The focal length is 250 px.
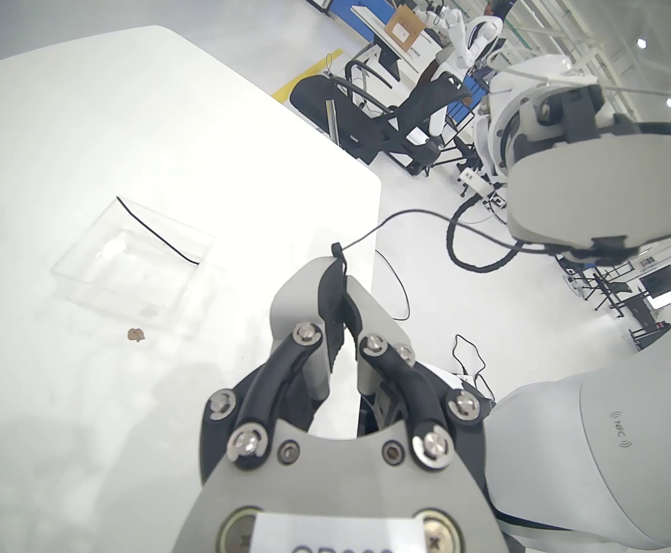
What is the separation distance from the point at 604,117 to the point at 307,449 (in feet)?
0.552

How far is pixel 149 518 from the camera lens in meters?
0.158

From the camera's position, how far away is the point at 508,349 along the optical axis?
193.8 cm

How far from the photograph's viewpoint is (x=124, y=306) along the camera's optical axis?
0.219 metres

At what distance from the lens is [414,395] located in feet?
0.235

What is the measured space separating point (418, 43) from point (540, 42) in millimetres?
4063

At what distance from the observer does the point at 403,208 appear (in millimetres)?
2226

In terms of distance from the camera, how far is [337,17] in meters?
4.161

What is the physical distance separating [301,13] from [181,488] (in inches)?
214.59

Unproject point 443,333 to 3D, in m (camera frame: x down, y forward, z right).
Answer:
(0.378, 1.648, 0.672)

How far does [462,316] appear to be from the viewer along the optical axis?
6.091 feet

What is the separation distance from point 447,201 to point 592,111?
10.017 feet

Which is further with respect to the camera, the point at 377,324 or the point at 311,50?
the point at 311,50

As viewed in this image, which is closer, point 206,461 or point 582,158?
point 206,461

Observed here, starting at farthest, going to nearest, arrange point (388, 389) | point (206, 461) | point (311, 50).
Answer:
point (311, 50) > point (388, 389) > point (206, 461)

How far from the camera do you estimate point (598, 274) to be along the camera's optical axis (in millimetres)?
3868

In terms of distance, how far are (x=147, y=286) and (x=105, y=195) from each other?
0.391ft

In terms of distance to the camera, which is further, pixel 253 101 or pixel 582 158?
pixel 253 101

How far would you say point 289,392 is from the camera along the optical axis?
0.078 meters

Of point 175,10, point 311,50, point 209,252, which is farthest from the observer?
point 311,50

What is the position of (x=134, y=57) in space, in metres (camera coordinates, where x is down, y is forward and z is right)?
(-0.364, 0.377, -0.344)

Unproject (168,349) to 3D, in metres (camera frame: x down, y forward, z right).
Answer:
(0.066, 0.220, -0.157)

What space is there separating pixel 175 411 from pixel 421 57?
2459 mm
